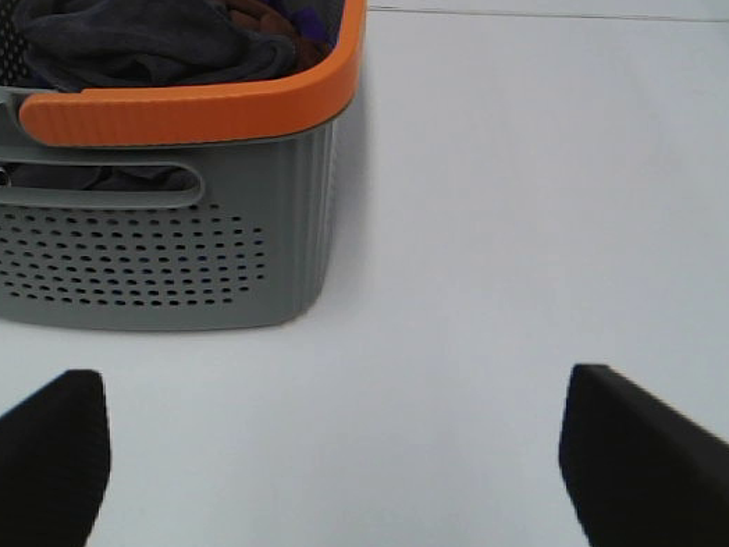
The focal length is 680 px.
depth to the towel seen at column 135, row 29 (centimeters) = 44.0
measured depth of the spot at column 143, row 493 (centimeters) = 36.5
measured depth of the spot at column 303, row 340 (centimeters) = 43.3
